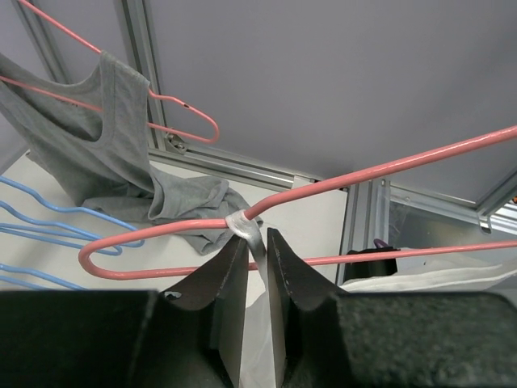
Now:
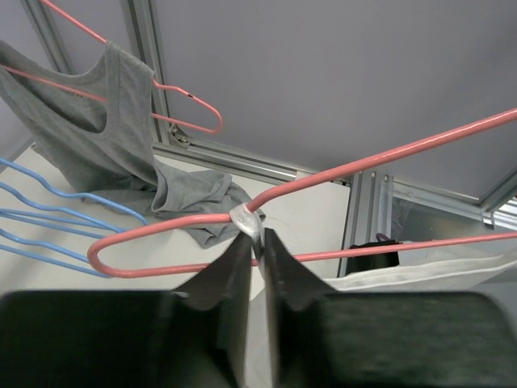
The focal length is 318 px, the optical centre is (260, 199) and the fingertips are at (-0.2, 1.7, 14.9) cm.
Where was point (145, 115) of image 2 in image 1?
[141, 124]
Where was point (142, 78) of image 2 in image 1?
[138, 88]
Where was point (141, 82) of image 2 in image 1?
[137, 92]
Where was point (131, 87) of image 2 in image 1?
[126, 97]
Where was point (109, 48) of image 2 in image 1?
[104, 58]
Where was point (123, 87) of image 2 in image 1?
[118, 97]
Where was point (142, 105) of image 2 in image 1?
[138, 114]
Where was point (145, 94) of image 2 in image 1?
[140, 104]
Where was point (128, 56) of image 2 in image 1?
[124, 67]
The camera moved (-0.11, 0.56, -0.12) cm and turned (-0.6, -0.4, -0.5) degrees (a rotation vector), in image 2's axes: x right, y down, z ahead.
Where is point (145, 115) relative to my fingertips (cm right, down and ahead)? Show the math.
In image 1: (141, 124)
Lens distortion: small
With the camera's turn undone = (141, 124) rotated by (0.6, 0.4, 0.5) degrees = (144, 120)
Shift in y = 120 − 115 = 5 px, too small to triangulate
Estimated depth ≈ 35.5 cm
Right of the camera = (x − centre x) × depth ÷ focal length = (145 − 260) × 35.5 ÷ 318 = -12.8 cm
Down from the camera = (y − centre y) × depth ÷ focal length = (115 − 199) × 35.5 ÷ 318 = -9.4 cm
Offset = (right, down, depth) − fingertips = (-12.8, -9.4, 35.5) − (-0.2, 1.7, 14.9) = (-12.6, -11.1, 20.6) cm
Between the fingers? no
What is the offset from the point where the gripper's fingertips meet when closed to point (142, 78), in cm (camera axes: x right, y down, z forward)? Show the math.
In image 1: (138, 88)
Lens distortion: small
With the camera's turn undone = (138, 88) rotated by (0.6, 0.4, 0.5) degrees = (141, 83)
Shift in y = 83 − 78 = 5 px, too small to triangulate
Estimated depth ≈ 31.2 cm
Right of the camera ≈ -11.7 cm
Down from the camera ≈ -12.0 cm
Offset = (right, down, depth) − fingertips = (-11.7, -12.0, 31.2) − (-0.2, 1.7, 14.9) = (-11.5, -13.7, 16.3) cm
Between the fingers? no
